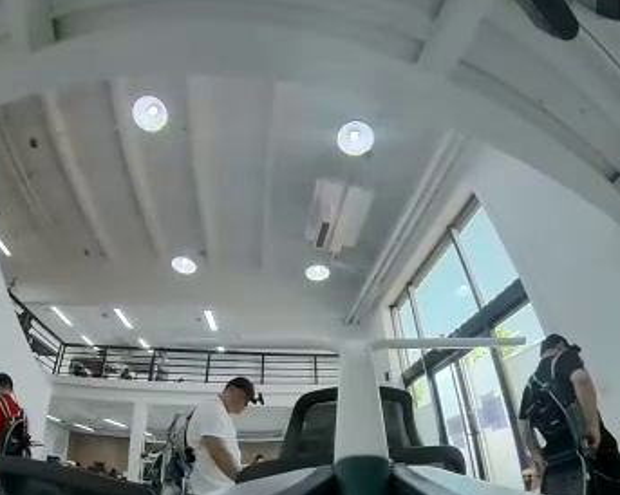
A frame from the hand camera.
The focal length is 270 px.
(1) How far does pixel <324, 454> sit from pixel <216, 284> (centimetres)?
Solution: 616.7 cm
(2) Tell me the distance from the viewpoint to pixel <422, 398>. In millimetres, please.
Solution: 4116 mm
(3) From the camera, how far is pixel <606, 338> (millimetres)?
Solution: 1344 mm
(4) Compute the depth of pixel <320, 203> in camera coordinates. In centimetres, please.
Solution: 487.8 cm
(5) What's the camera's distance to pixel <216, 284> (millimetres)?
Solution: 6190 mm
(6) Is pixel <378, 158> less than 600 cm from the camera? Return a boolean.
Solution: true
